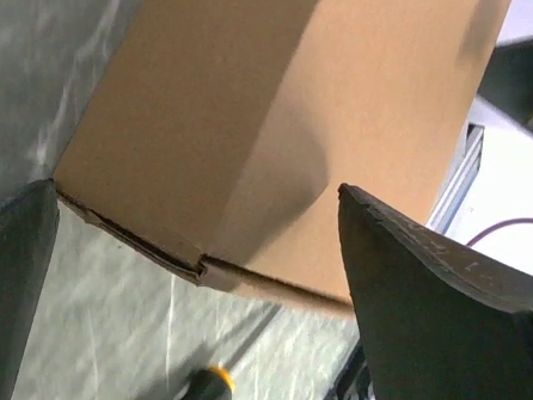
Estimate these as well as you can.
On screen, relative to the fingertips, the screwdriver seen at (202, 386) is lower.
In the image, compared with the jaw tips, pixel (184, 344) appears lower.
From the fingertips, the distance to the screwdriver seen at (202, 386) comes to 130 mm.
